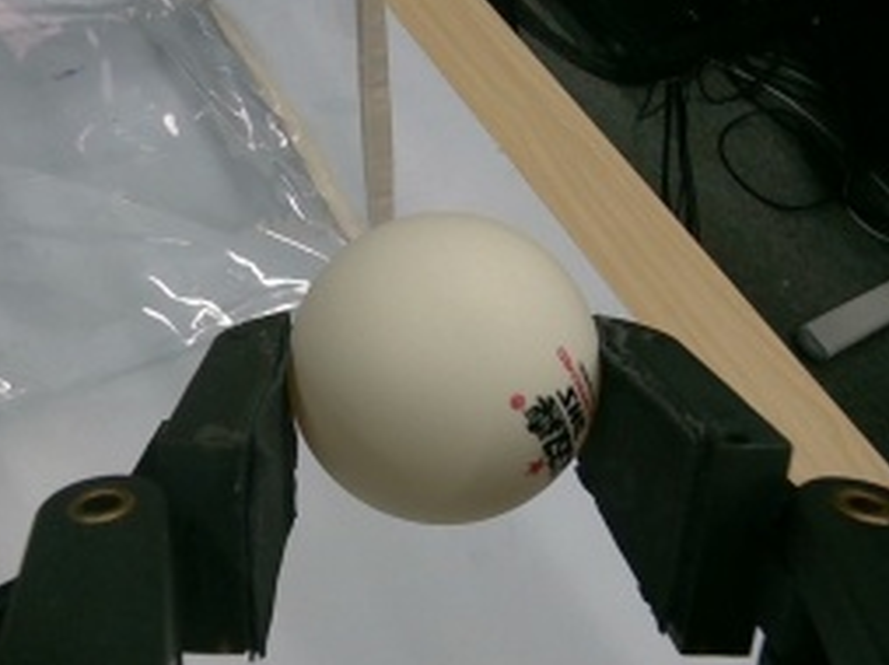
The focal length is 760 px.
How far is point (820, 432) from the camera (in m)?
0.383
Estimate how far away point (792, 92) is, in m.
1.616
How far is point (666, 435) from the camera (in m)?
0.075
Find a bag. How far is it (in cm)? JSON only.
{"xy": [15, 148], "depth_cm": 33.9}
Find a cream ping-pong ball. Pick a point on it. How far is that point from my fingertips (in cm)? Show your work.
Where the fingertips would meet: pixel (436, 389), depth ~ 11.2 cm
Cream ping-pong ball: pixel (442, 337), depth ~ 7.7 cm
Ahead = object depth - fingertip depth = 7.7 - 11.2 = -3.5 cm
Right of the fingertips ~ -0.2 cm
Down from the fingertips ~ -0.8 cm
Distance = sqrt(ahead**2 + right**2 + down**2) = sqrt((-3.5)**2 + (-0.2)**2 + (-0.8)**2) = 3.6 cm
